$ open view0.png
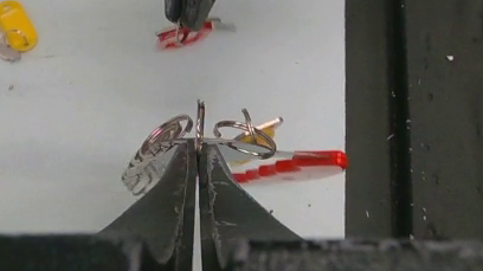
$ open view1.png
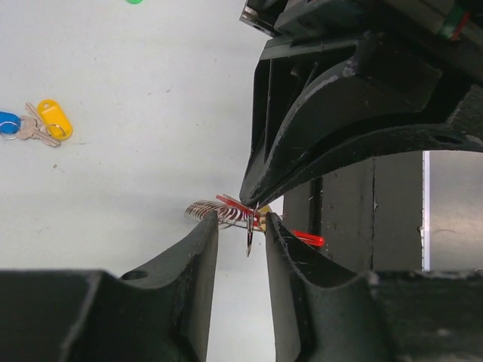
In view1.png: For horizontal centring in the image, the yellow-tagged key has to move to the right.
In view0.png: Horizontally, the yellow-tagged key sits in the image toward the left.
